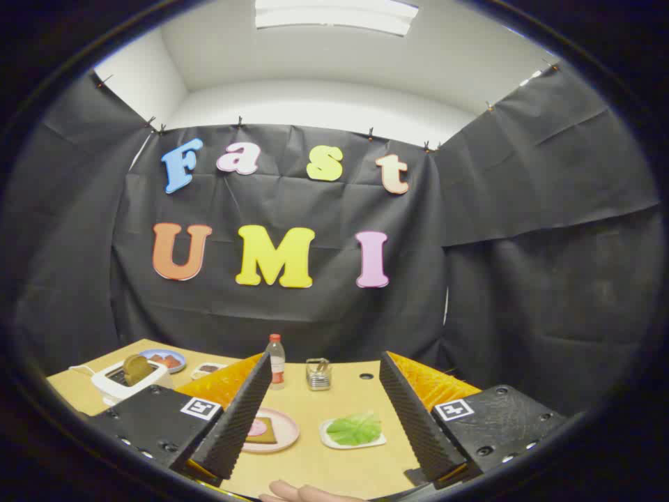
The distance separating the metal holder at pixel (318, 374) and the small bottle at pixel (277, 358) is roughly 15 centimetres.
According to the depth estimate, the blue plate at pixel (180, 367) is 52 centimetres from the camera.
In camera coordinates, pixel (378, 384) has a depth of 62 centimetres.
